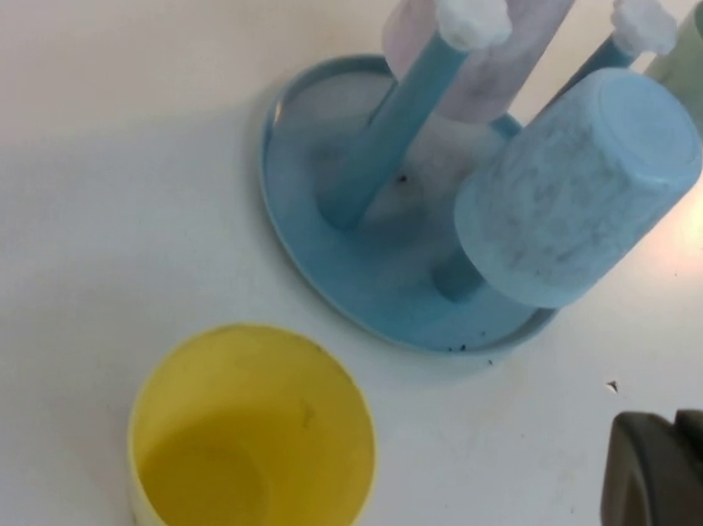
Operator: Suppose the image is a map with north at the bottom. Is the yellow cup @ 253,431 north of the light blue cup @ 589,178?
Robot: yes
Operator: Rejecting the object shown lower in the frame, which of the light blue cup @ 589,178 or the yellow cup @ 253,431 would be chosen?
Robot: the light blue cup
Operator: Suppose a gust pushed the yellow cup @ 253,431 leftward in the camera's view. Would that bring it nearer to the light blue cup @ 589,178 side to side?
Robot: no
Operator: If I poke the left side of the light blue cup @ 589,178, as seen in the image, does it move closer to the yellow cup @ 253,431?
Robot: no
